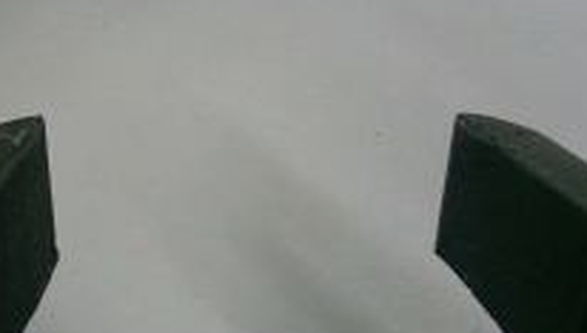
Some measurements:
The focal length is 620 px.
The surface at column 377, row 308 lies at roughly 152 mm from the camera.
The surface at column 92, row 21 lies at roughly 212 mm from the camera.
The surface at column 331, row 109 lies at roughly 184 mm from the camera.
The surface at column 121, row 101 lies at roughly 192 mm from the camera.
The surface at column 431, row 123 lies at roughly 178 mm from the camera.
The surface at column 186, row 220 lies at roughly 169 mm from the camera.
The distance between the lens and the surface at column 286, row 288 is 157 mm.
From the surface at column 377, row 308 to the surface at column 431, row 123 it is 56 mm.
